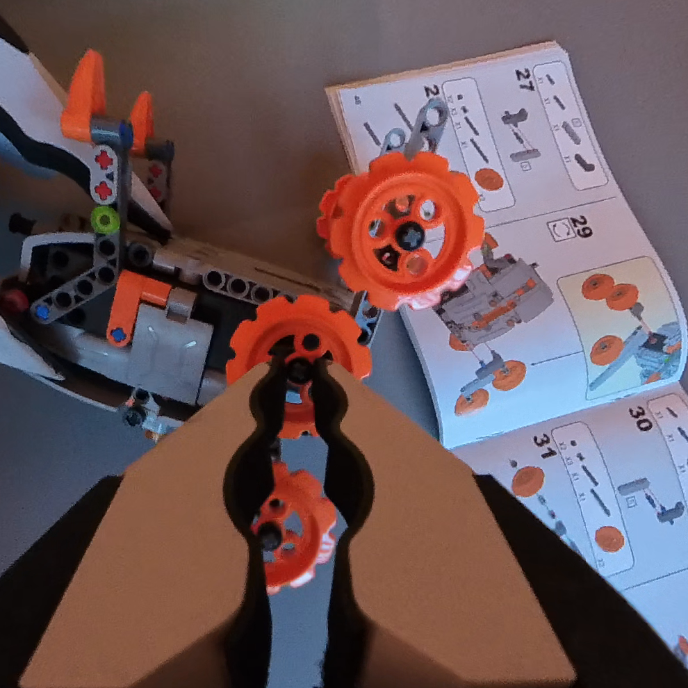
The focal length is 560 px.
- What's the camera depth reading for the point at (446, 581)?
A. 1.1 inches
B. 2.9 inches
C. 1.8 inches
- B.
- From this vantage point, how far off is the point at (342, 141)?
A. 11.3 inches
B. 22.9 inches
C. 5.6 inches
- A.
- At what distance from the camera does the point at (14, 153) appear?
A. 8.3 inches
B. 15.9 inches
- A.
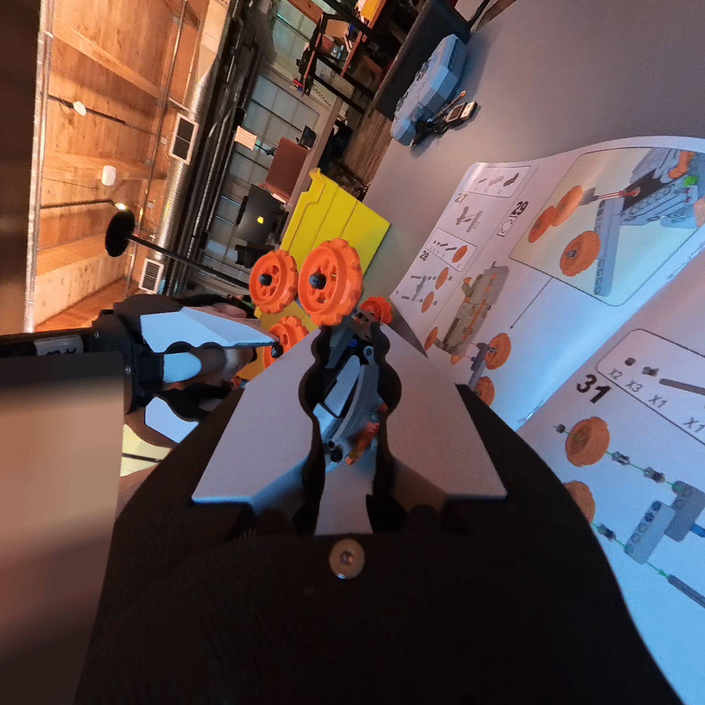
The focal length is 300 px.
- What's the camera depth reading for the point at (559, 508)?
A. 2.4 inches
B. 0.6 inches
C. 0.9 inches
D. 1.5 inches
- A.
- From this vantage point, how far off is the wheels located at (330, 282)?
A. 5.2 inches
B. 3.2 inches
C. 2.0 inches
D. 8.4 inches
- A.
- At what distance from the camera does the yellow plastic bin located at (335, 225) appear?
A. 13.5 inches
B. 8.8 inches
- A.
